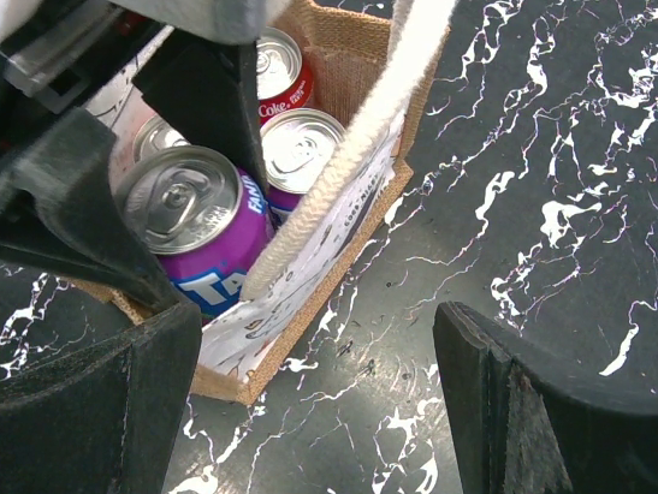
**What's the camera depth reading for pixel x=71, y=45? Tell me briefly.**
4.4 inches from the camera.

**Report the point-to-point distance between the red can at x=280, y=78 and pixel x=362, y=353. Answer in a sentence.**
My estimate is 7.6 inches.

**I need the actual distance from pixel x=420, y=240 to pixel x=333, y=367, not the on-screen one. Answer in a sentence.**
It's about 4.6 inches.

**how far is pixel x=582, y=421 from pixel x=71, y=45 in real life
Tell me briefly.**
Best guess: 5.0 inches.

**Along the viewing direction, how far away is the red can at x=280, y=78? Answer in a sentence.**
I'd say 11.0 inches.

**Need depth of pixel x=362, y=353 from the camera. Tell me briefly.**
13.3 inches or so.

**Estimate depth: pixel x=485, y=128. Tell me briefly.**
Maybe 15.7 inches.

